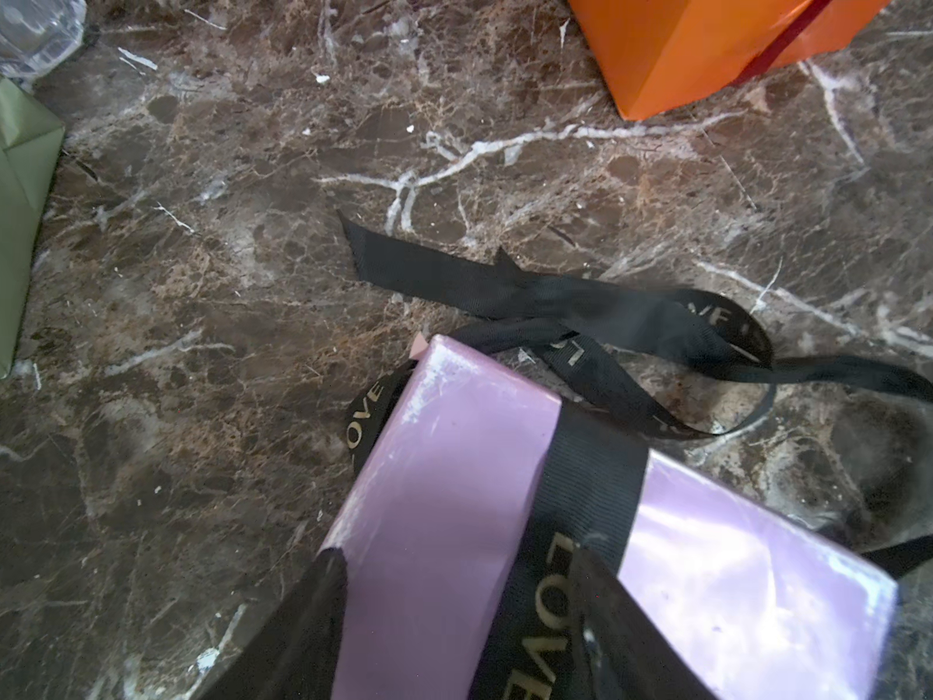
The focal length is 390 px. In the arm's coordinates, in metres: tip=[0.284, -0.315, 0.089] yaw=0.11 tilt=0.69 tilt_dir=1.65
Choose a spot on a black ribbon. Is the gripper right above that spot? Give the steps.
Black ribbon: at (506, 290)
Where the gripper would land: (455, 566)
Error right in the image: about 0.027 m
Error up in the image: about 0.096 m
Image right, in the arm's axes = (cos(yaw), sin(yaw)) = (cos(0.11), sin(0.11)) = (0.994, 0.110)
Image up, in the arm's axes = (-sin(yaw), cos(yaw)) = (-0.110, 0.994)
Move = error right * image right + error up * image up = 0.027 * (0.994, 0.110) + 0.096 * (-0.110, 0.994) = (0.016, 0.098) m
New position = tip + move = (0.284, -0.315) + (0.016, 0.098) = (0.300, -0.217) m
Length of the move = sqrt(0.016^2 + 0.098^2) = 0.099 m
Lined up (within 0.02 m)? 0.099 >= 0.02, so no
